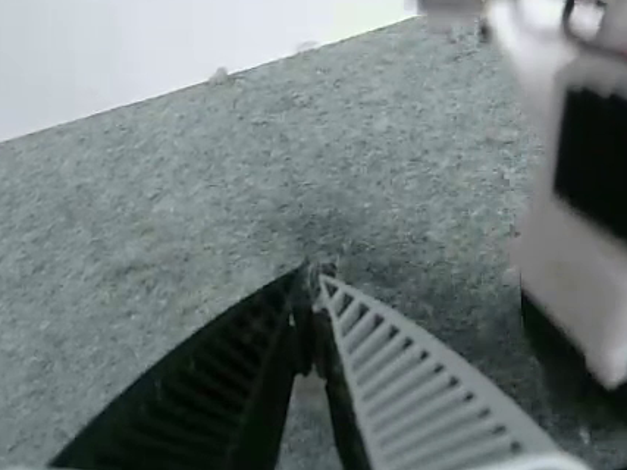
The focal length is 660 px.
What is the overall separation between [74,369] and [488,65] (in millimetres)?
262

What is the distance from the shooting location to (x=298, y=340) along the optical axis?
0.13 meters

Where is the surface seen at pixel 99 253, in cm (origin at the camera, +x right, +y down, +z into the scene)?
(-10.4, 0.9, 32.5)

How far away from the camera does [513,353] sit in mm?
228

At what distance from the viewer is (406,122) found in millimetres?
344

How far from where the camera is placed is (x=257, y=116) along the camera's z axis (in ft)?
1.26

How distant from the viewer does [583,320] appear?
0.527 ft

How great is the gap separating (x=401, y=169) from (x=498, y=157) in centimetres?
4.6

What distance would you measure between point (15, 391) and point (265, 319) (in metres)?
0.19

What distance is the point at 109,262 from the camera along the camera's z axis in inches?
12.51

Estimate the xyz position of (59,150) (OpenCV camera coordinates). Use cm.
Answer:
(-15.6, -5.2, 41.1)

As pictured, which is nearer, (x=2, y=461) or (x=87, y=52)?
(x=2, y=461)

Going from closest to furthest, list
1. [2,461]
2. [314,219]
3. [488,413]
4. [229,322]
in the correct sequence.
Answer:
[488,413] → [229,322] → [2,461] → [314,219]

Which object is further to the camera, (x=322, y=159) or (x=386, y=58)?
(x=386, y=58)

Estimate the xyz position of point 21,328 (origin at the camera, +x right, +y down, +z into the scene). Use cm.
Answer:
(-12.8, 4.0, 29.9)

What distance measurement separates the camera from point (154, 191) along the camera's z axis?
35.4 centimetres

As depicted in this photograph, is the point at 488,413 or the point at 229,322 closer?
the point at 488,413

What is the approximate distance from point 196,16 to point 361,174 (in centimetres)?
17.2

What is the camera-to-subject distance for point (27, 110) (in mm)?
435

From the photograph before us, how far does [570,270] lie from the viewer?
158 mm

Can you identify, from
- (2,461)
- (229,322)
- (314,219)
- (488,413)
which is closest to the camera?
(488,413)

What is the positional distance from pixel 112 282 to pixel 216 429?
0.23 meters

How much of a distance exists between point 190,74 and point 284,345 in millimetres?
348
